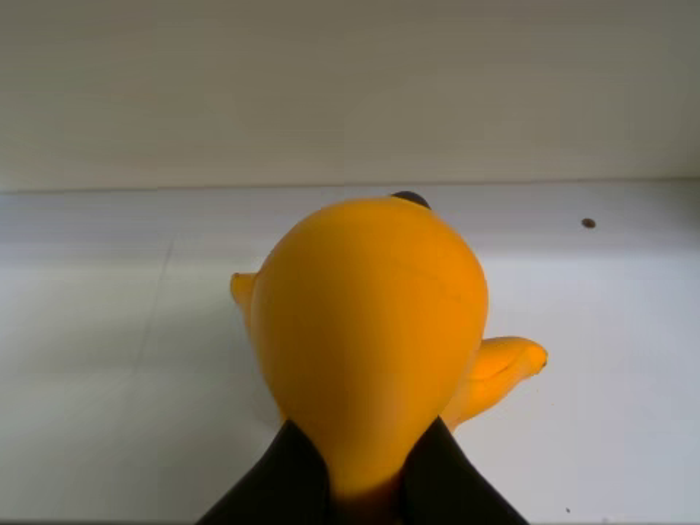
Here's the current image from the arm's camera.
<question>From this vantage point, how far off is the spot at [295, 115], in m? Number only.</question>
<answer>0.265</answer>
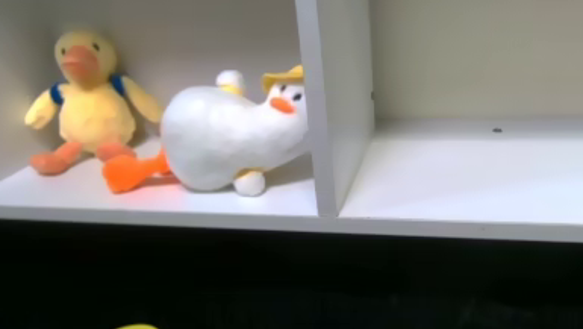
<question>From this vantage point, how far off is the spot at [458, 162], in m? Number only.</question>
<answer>0.367</answer>
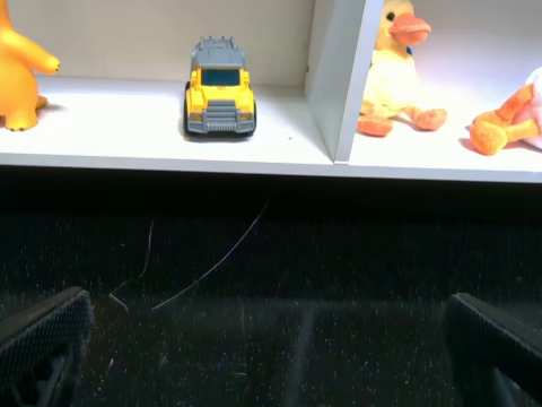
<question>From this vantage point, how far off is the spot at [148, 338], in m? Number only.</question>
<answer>0.253</answer>
